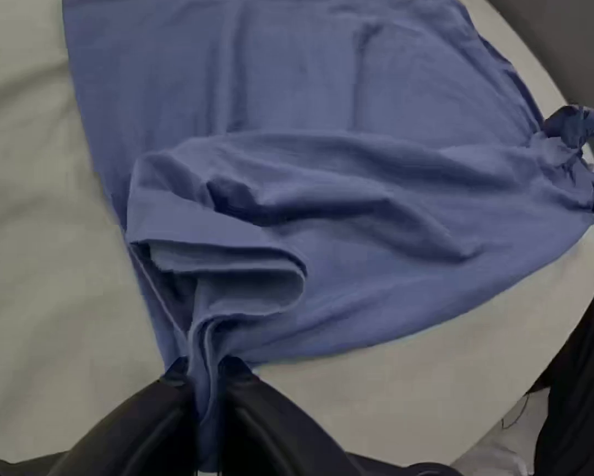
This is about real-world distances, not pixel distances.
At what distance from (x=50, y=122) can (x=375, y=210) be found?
0.19m

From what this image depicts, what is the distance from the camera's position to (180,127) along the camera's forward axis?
0.14 metres

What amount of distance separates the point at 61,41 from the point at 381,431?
33.4cm

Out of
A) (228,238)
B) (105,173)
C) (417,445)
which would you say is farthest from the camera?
(417,445)

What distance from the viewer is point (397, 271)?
160 millimetres

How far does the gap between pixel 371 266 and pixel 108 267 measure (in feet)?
0.42

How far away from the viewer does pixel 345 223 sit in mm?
149

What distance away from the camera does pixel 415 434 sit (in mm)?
177

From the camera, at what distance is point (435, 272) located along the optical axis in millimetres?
193

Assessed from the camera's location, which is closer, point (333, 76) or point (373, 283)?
point (373, 283)

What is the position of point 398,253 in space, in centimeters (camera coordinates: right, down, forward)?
(5.3, 0.8, 16.0)

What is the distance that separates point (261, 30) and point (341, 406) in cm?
23.3

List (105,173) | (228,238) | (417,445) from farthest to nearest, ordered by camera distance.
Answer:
1. (417,445)
2. (105,173)
3. (228,238)

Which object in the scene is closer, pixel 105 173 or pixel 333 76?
pixel 105 173

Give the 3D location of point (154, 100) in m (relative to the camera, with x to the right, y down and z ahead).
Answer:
(-0.069, -0.071, 0.137)

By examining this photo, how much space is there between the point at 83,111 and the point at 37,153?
1.51 inches

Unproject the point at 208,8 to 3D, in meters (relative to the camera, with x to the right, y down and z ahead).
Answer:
(-0.049, -0.155, 0.168)

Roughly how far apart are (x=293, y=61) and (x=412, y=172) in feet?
0.32

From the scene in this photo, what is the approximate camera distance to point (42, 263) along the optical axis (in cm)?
11.9

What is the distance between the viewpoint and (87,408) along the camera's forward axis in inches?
4.35

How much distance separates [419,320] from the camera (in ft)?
0.61

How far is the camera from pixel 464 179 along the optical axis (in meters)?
0.19

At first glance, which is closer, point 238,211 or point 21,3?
point 238,211
